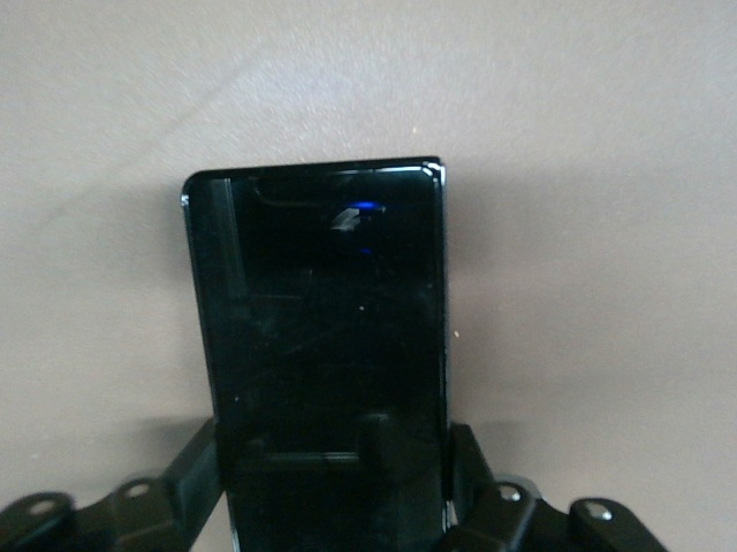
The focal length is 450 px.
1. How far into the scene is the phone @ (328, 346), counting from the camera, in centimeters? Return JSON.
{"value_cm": 12.2}
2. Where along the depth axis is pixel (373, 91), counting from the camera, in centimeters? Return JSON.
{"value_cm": 12.3}
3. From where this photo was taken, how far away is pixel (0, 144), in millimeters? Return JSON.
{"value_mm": 124}
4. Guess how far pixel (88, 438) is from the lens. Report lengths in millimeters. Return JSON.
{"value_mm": 146}
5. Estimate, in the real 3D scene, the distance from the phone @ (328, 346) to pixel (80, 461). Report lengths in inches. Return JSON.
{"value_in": 3.9}
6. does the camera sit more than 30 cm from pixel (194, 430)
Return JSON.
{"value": false}
